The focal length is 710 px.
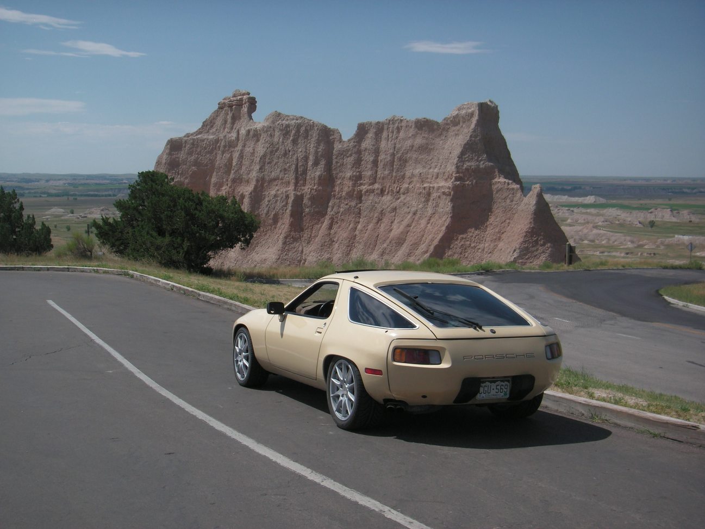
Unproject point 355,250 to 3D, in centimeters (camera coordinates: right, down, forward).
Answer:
(24, -105, 5250)

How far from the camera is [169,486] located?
5055mm

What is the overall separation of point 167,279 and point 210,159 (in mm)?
41607

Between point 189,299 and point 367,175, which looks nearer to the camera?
point 189,299

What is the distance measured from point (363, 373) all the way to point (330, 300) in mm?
1979

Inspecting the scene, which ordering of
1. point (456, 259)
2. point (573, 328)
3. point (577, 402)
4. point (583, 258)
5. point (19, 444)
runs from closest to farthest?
point (19, 444)
point (577, 402)
point (573, 328)
point (456, 259)
point (583, 258)

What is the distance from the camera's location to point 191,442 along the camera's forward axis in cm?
610

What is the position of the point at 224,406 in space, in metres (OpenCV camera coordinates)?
(-1.33, 1.49, 7.40)

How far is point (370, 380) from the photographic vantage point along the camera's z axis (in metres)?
6.24

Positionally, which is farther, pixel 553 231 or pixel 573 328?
pixel 553 231

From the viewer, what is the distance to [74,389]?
8039 mm

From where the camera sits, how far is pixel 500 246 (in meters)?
47.1

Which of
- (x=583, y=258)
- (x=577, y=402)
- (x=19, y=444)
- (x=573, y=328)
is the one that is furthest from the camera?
(x=583, y=258)

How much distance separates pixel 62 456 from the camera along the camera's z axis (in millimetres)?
5645

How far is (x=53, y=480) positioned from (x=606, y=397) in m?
5.47

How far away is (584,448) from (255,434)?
2.90 meters

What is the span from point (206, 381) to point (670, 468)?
5237 millimetres

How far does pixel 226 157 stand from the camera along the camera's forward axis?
60000 millimetres

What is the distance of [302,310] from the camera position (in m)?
8.25

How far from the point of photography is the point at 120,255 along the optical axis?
39719mm

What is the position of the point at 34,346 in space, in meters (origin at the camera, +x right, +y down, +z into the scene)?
(-4.79, 1.24, 10.69)

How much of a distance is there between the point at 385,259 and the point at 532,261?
10309mm
